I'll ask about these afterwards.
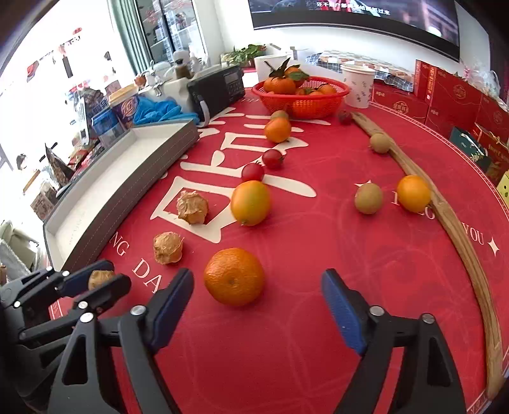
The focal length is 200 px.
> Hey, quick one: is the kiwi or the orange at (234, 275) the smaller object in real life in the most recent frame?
The kiwi.
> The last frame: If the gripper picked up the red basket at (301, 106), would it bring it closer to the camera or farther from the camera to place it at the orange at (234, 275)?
Closer.
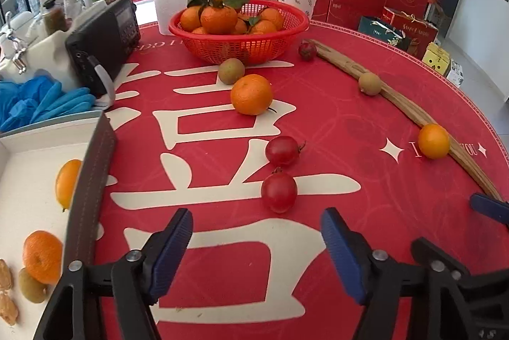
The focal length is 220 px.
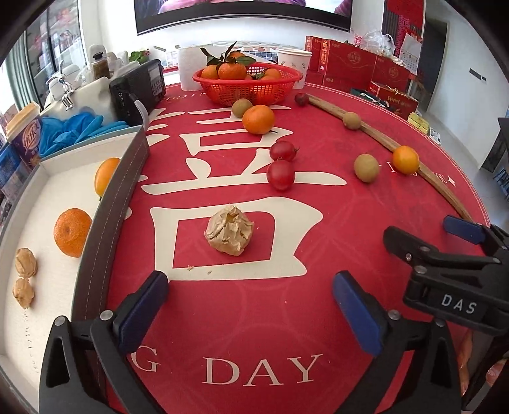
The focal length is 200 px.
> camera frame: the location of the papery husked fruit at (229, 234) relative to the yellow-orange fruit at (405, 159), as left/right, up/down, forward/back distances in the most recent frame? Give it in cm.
18.3 centimetres left / 7.3 centimetres down / 5.5 centimetres back.
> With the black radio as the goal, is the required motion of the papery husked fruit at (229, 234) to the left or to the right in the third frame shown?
Left.
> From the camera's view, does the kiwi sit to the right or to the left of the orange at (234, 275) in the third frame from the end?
Right.
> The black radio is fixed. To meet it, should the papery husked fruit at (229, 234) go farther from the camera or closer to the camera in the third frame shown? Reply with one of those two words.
Farther.
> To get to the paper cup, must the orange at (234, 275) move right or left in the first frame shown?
Right.
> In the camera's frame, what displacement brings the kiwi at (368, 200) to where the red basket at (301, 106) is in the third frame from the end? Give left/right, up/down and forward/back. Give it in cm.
2.6 centimetres left / 15.0 centimetres up / 11.1 centimetres forward.
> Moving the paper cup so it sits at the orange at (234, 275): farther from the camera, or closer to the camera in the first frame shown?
Closer.
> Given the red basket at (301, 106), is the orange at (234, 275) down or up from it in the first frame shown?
Down.
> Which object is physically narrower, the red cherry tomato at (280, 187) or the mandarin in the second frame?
The red cherry tomato.
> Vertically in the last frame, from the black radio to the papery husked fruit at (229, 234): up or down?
Down.
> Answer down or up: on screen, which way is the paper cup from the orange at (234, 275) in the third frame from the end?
Up.
